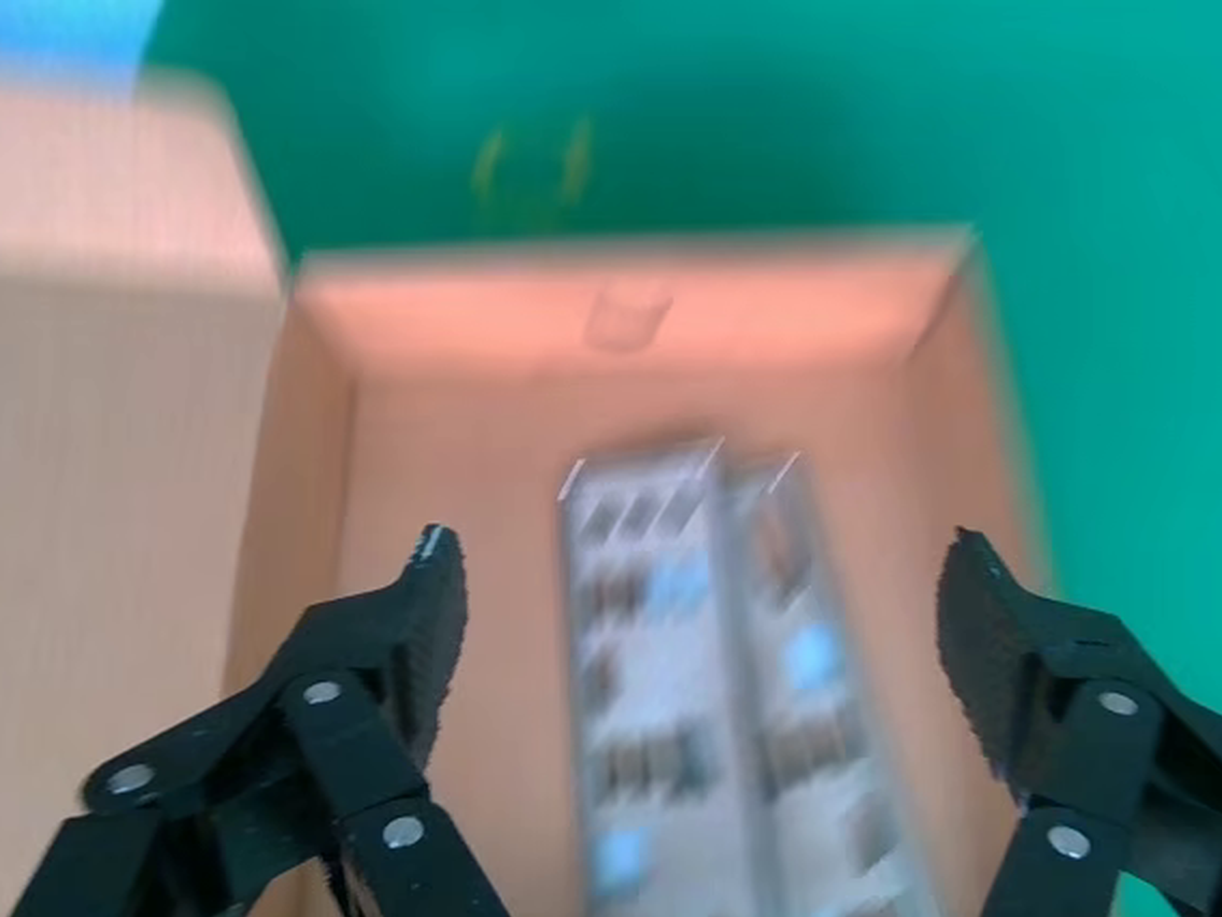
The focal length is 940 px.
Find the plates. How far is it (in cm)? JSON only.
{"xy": [637, 689], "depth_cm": 24.4}
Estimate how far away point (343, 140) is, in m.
0.330
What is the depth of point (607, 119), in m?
0.333
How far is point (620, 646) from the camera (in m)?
0.249
